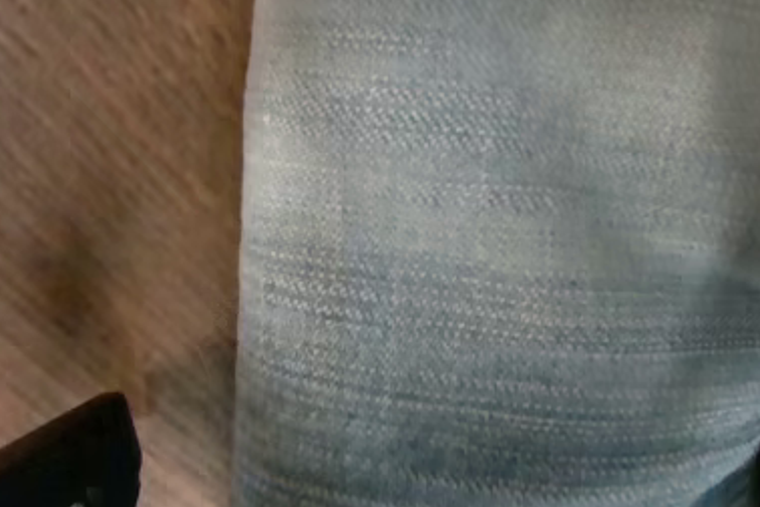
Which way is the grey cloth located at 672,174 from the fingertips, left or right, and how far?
right by 0.028 metres
